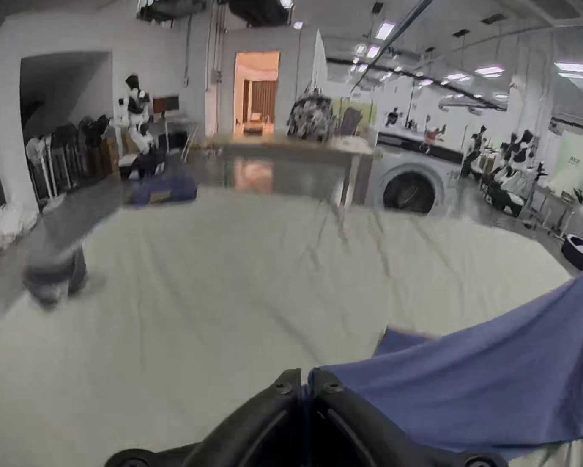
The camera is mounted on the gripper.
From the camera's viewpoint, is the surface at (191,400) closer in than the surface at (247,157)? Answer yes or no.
yes

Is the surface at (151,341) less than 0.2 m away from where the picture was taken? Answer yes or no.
no

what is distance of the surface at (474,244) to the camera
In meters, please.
0.72 m

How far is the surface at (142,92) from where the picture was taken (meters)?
2.66 m

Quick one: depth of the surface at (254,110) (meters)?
5.85 m

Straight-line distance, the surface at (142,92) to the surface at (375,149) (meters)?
3.30 m

